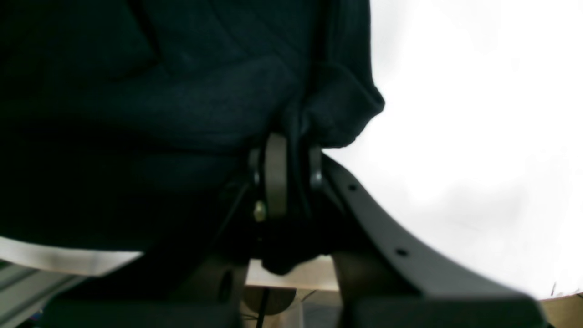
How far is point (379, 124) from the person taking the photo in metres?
0.18

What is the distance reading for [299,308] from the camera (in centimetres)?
95.0

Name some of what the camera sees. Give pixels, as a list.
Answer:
- shirt [336, 109]
